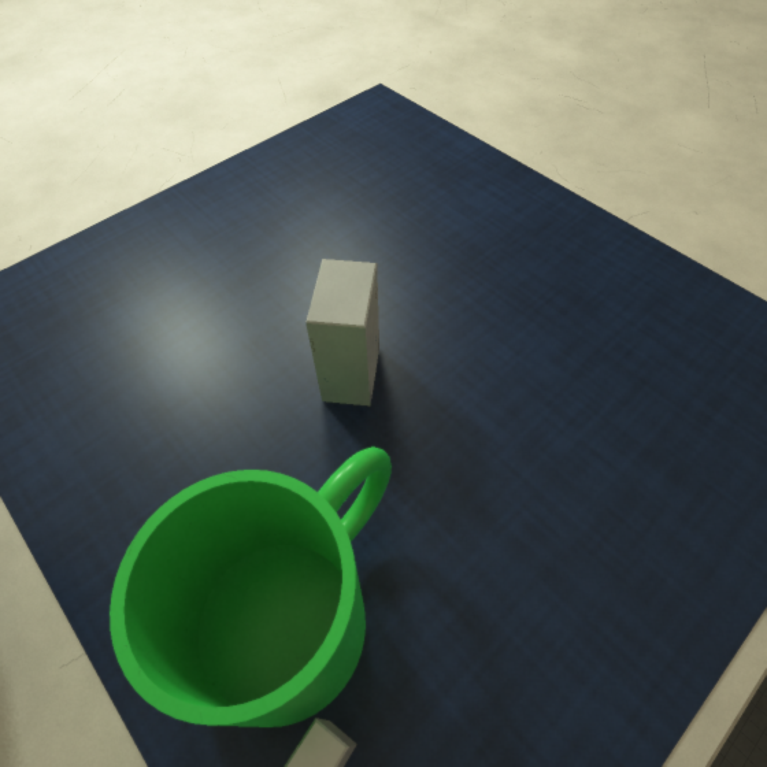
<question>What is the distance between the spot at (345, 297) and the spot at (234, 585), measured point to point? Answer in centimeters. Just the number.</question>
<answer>14.0</answer>
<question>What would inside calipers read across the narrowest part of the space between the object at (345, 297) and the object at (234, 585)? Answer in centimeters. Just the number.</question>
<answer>5.3</answer>
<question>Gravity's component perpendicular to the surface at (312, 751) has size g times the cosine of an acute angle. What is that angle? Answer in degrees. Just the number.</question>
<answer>0</answer>
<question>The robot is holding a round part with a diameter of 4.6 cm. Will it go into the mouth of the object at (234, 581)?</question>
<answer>Yes.</answer>
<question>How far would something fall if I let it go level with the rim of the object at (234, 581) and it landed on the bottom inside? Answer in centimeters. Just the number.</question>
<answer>7.6</answer>
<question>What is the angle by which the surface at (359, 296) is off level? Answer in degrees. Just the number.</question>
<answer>0</answer>
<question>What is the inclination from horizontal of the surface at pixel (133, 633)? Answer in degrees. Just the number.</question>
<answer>89</answer>
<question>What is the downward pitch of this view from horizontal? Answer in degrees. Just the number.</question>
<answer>57</answer>
